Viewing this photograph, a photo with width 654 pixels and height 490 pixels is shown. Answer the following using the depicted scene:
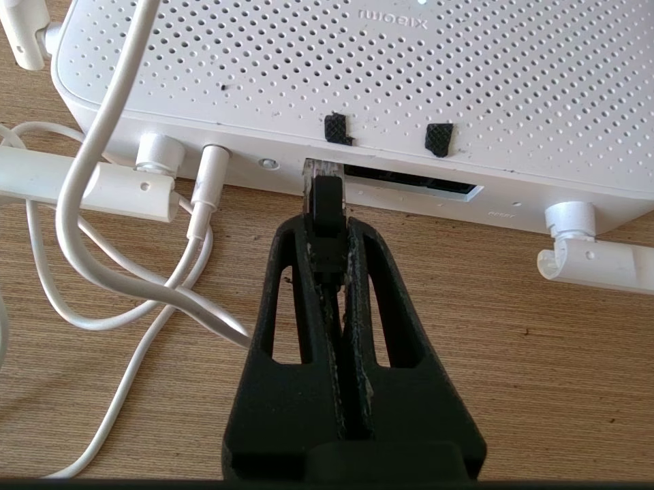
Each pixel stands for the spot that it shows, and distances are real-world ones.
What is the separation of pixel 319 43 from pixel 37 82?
0.371 ft

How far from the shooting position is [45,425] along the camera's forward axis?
0.13m

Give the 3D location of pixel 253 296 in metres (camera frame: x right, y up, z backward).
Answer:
(-0.026, -0.018, -0.155)

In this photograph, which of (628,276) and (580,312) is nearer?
(628,276)

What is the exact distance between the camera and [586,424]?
0.514 ft

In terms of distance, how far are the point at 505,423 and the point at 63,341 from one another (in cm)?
15.1

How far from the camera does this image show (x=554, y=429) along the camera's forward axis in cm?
15.6

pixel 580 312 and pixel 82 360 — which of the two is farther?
pixel 580 312

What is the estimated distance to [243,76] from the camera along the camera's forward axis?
138mm

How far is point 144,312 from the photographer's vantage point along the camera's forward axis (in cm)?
13.9

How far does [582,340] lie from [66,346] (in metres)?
0.18

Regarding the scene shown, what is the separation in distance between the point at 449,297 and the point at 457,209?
1.26 inches

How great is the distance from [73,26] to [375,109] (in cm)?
9.9

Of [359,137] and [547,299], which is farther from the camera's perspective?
[547,299]

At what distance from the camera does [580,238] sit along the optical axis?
0.479 ft

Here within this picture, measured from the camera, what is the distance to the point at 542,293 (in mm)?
171

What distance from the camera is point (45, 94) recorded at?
165mm

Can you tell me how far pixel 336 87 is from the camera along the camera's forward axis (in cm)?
14.2

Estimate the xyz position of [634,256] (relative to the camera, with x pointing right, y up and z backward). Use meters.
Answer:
(0.092, -0.004, -0.141)

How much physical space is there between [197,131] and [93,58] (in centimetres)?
4.0

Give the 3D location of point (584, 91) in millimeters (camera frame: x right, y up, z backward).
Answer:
(83, 50, -153)
